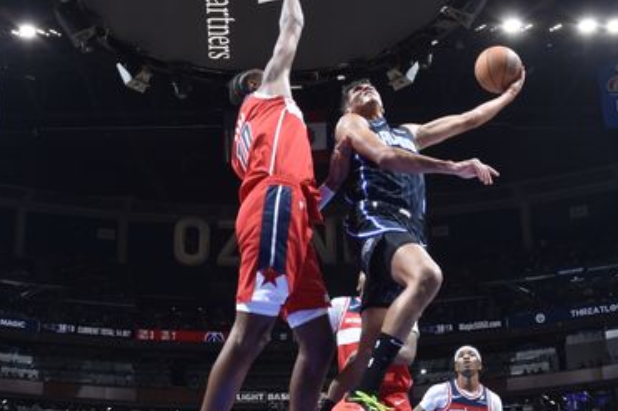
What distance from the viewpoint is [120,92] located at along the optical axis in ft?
87.2

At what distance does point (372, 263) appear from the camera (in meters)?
5.12

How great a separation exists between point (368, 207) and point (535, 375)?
30408 mm

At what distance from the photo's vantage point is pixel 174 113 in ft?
92.3

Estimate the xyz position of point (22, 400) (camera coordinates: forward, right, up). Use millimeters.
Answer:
(33864, -10843, -7373)

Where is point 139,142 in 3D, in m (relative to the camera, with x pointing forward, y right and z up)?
(31.04, -5.86, 2.18)

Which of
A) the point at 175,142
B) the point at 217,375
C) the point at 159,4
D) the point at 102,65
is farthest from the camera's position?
the point at 175,142

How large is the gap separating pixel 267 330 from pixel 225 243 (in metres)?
33.1

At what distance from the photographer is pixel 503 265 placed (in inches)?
1462

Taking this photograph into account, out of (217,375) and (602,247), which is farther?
(602,247)

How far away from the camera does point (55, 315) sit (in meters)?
34.9

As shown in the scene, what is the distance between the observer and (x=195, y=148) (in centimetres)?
3171

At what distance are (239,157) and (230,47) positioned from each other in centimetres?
928

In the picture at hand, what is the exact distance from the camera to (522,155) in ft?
114

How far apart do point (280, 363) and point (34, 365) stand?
9936 mm

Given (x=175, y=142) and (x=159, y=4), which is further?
(x=175, y=142)

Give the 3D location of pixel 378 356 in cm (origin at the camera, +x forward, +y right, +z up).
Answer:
(491, 37, -82)

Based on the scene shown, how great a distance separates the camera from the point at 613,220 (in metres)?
36.9

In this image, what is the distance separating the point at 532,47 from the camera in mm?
23465

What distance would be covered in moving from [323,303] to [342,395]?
0.59 meters

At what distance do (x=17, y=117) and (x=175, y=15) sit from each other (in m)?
15.9

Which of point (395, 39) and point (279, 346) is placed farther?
point (279, 346)

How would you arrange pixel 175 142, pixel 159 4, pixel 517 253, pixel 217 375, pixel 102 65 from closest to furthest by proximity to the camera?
pixel 217 375, pixel 159 4, pixel 102 65, pixel 175 142, pixel 517 253
